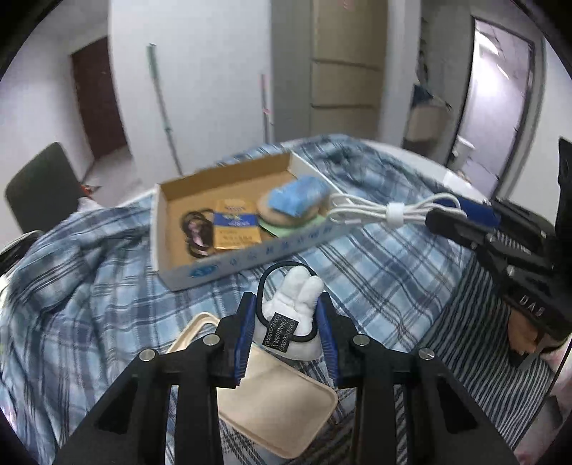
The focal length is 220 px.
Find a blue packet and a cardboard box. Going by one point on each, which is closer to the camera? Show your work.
Blue packet: pixel (295, 197), depth ~ 24.6 cm
Cardboard box: pixel (249, 180), depth ~ 37.0 cm
Comparison: 24.6 < 37.0
Closer to the camera: blue packet
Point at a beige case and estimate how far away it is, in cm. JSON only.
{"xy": [279, 407], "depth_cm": 14.1}
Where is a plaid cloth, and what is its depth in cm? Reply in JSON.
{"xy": [104, 289], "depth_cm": 20.7}
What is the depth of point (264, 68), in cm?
107.4
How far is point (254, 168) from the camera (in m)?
0.36
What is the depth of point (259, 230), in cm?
25.9
